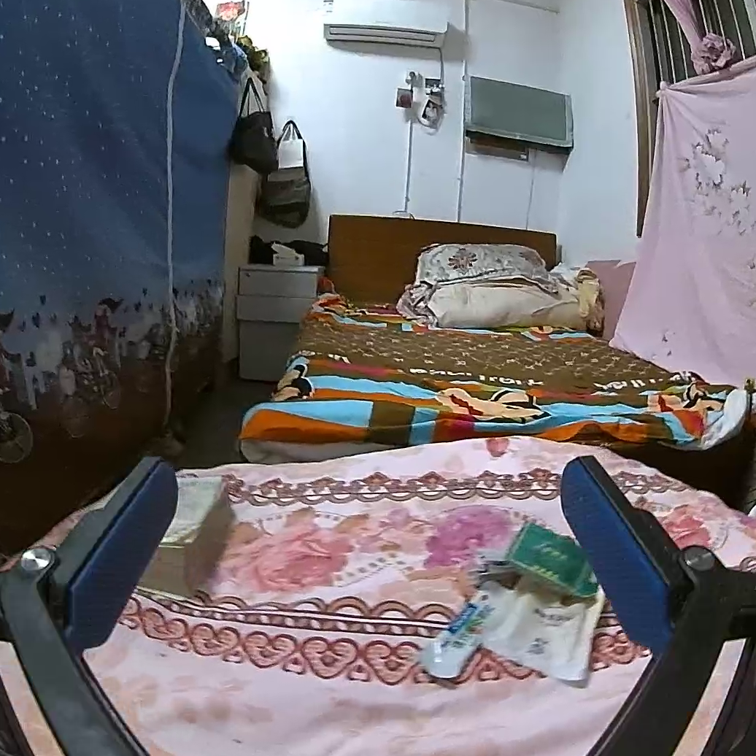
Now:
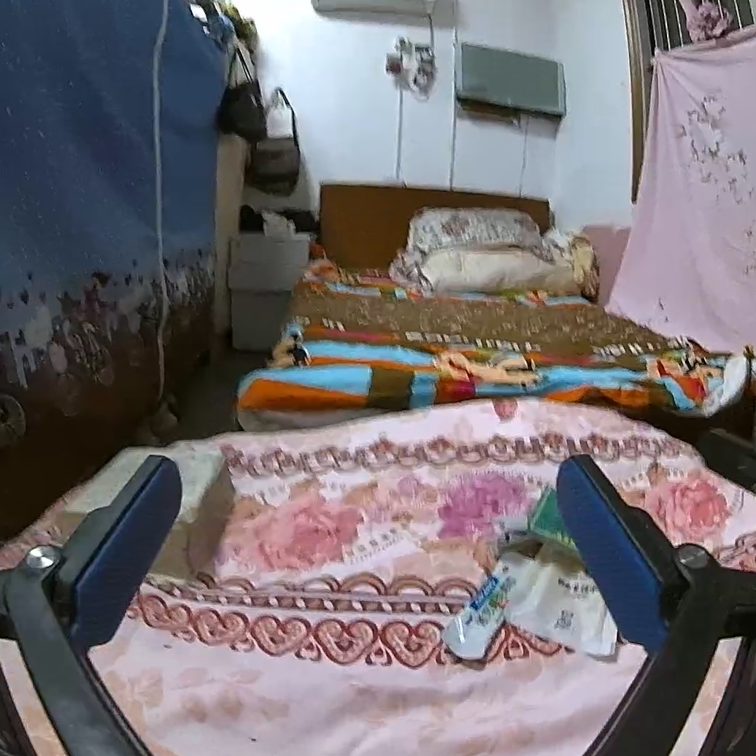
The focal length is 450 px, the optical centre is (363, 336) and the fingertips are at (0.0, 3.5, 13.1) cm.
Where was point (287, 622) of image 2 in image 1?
[276, 638]
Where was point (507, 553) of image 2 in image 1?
[487, 582]
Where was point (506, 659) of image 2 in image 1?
[479, 680]
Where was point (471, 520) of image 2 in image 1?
[456, 552]
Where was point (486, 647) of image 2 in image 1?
[460, 669]
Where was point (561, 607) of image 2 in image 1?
[535, 635]
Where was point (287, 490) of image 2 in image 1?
[283, 518]
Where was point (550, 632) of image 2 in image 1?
[523, 657]
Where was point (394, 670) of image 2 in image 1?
[373, 685]
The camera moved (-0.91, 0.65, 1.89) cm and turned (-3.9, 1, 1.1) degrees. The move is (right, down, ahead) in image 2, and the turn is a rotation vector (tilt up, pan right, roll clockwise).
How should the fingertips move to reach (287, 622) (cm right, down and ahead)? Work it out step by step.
Match in image 1: (276, 638)
Lens distortion: too large to triangulate
Estimated depth: about 19.0 cm
Right of the camera: about -3.8 cm
Down from the camera: about 14.3 cm
Offset = (right, down, depth) - fingertips = (-3.8, 14.3, 19.0) - (0.0, 3.5, 13.1) = (-3.8, 10.8, 5.9) cm
Is that point where the fingertips would close? no
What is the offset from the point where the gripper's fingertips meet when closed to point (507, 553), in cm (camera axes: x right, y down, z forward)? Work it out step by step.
Match in image 1: (487, 582)
Lens distortion: noticeable, but triangulation still works here
Corrected for the turn = (487, 582) rotated by (3.9, -1, -1.1) degrees = (479, 540)
Disparity in x = 479 - 507 = -28 px
Pixels from centre = 479 - 363 = 116 px
Depth = (focal length * move right - pixels from centre * move ahead) / disparity = (450 * (-0.91) - 116 * 1.89) / (-28) = (-409.5 - 219.24) / (-28) = -628.74 / (-28) = 22.5 cm
Right of the camera: about 8.2 cm
Down from the camera: about 12.3 cm
Offset = (right, down, depth) - fingertips = (8.2, 12.3, 22.5) - (0.0, 3.5, 13.1) = (8.2, 8.8, 9.4) cm
Is that point where the fingertips would close? no
